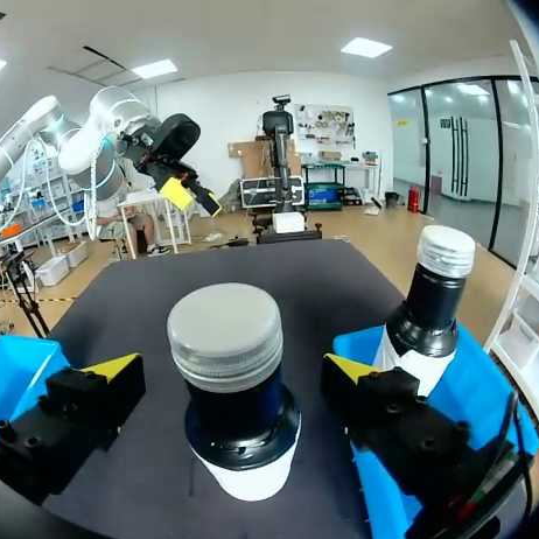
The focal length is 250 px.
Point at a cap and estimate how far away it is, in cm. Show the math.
Position in the image: (224, 326)
Endpoints: (171, 346), (282, 330)
Apparent size = √((282 − 171)² + (346 − 330)²) = 112 px
Real size ≈ 3.7 cm
Distance = focal length × real size ÷ apparent size = 250 × 3.7 ÷ 112 = 8.3 cm
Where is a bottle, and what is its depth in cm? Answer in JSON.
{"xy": [421, 335], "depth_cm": 12.5}
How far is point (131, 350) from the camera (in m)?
0.337
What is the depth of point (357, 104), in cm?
334.3
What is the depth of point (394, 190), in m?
4.030
